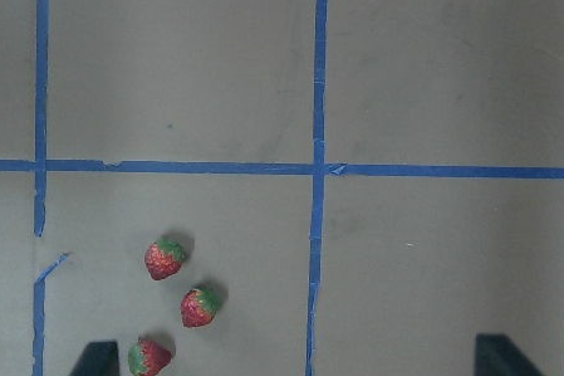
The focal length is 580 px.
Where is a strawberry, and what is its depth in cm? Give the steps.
Pixel: (165, 255)
Endpoints: (147, 266), (183, 248)
Span in pixels = √((183 − 147)² + (266 − 248)²) = 40 px
Physical span ≈ 3.3 cm
Distance = focal length × physical span / span in pixels = 580 × 3.3 / 40 = 47.9 cm
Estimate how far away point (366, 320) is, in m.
0.518
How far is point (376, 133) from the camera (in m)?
0.509
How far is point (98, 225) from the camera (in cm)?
51.0
